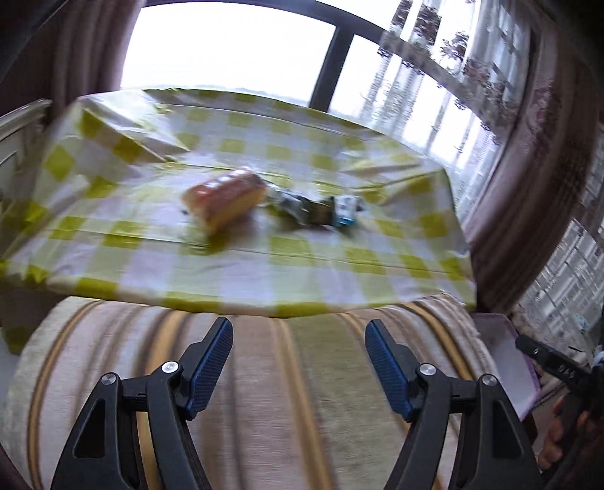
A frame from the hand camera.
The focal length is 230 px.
how much further is point (282, 266) than point (186, 334) from the cam
Report lengths in cm. Point (282, 266) is farther by 12.3cm.
Depth of point (282, 114) from the viewer? Report lengths in cm. That's 57.9cm.
Estimate the distance between the camera and point (468, 285). Report lengths in cm. That's 37.8cm.
What depth does the camera see point (341, 175) at? Report lengths in cm. It's 54.7cm away.
Point (141, 264) — depth? Report lengths in cm. Somewhere near 21.7cm.
